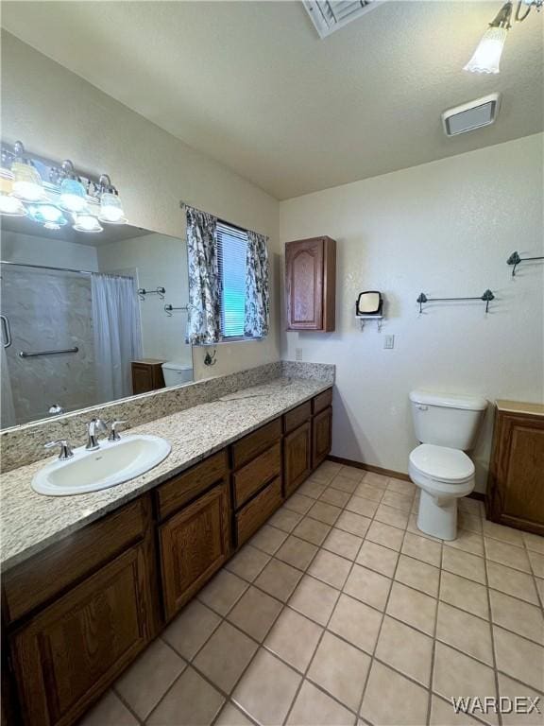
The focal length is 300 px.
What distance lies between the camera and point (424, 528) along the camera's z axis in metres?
1.94

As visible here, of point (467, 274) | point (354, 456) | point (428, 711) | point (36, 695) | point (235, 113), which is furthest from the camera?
point (354, 456)

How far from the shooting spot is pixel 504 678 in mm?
1169

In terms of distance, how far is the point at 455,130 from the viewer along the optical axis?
5.69 ft

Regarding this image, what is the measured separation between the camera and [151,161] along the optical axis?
1712 mm

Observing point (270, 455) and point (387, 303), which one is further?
point (387, 303)

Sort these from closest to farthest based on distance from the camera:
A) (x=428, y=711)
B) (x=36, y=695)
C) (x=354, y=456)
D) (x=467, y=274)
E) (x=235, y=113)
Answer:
(x=36, y=695), (x=428, y=711), (x=235, y=113), (x=467, y=274), (x=354, y=456)

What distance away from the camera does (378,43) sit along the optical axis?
122 centimetres

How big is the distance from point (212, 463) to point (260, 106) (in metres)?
1.86

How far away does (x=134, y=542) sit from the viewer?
3.73 feet

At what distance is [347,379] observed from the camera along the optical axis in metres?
2.69

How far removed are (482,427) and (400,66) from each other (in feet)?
7.19

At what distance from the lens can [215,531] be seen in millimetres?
1531

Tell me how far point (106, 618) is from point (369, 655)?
1067 mm

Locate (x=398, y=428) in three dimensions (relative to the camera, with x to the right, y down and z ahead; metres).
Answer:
(1.06, 0.55, 2.50)

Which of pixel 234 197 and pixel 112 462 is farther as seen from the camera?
pixel 234 197

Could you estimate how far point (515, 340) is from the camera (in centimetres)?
202

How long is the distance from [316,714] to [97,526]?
1038mm

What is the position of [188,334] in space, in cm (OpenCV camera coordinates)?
(-55, -19, 197)

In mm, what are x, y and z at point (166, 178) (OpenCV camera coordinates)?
(-637, -1117, 1806)

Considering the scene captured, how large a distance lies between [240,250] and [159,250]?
0.78m

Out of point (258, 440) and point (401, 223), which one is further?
point (401, 223)

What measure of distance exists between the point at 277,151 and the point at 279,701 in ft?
9.24
